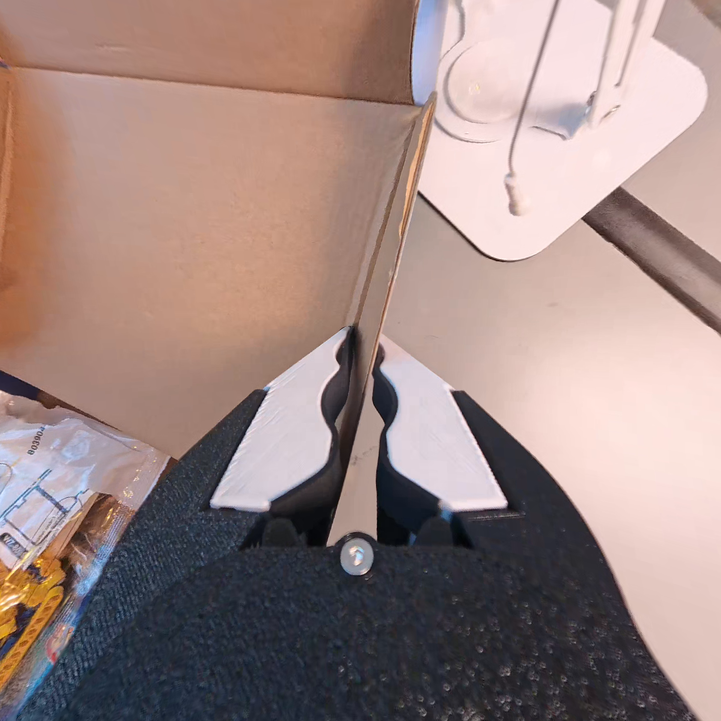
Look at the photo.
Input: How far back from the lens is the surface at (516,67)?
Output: 21.1 cm
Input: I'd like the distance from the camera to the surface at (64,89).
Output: 18.5 cm
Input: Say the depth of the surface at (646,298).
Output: 19.1 cm
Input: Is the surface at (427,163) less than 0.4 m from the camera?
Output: yes
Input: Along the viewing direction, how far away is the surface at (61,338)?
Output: 21.3 cm
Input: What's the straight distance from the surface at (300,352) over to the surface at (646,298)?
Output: 21.7 cm
